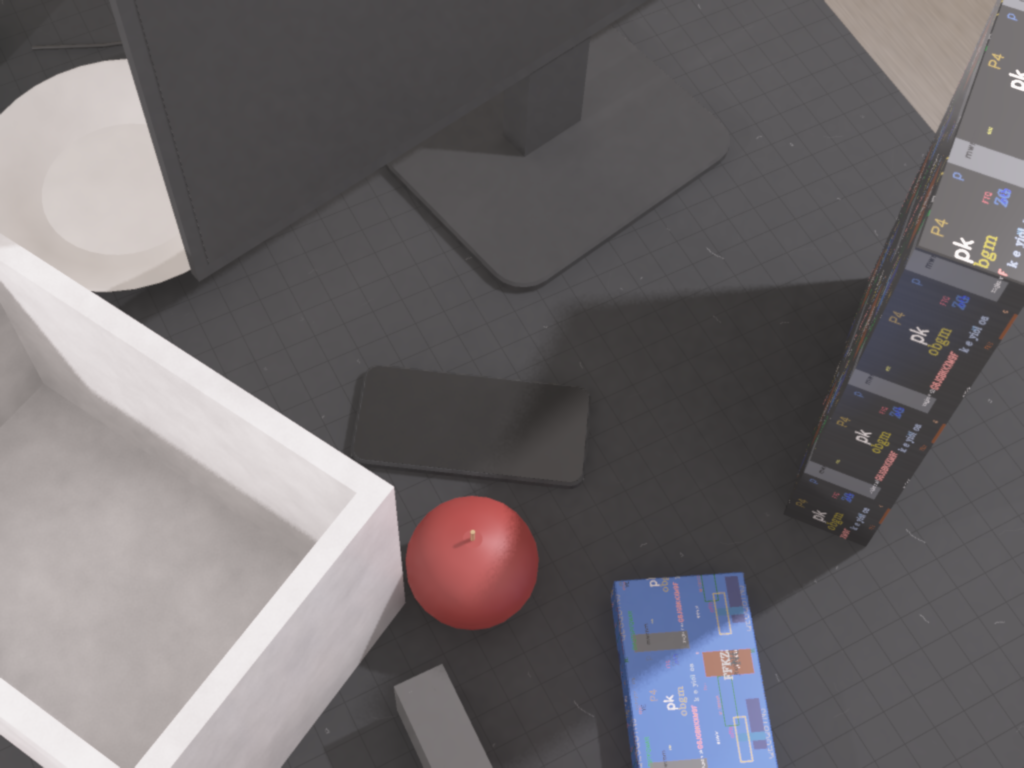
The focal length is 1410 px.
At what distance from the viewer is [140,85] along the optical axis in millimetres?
691

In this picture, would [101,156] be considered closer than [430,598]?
No

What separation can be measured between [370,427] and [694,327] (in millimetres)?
235

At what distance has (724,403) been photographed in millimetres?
945

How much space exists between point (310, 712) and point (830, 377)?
0.41 meters

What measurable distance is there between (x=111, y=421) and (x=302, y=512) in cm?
17.7

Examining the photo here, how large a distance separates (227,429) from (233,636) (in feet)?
0.51

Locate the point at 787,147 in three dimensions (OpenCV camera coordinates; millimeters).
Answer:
(206, -177, 1053)

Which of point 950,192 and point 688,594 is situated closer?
point 950,192

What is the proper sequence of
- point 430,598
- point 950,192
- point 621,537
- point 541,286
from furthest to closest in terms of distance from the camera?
point 541,286 > point 621,537 > point 430,598 > point 950,192

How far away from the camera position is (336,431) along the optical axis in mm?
926

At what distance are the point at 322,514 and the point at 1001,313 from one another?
37.3cm

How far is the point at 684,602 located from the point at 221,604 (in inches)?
11.12

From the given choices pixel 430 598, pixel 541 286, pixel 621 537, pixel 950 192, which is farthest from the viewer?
pixel 541 286

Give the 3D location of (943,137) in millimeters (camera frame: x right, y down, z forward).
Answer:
(233, -133, 760)

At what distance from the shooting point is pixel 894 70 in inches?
86.94

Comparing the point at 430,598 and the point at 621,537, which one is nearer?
the point at 430,598

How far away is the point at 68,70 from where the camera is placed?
1067mm

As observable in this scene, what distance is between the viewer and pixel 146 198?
1.01 meters

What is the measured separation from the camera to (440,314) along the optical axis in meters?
0.97

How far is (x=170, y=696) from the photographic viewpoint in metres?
0.83

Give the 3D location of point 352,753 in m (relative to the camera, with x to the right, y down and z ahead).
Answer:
(-0.093, 0.216, 0.824)

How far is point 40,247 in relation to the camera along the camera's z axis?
0.97 meters
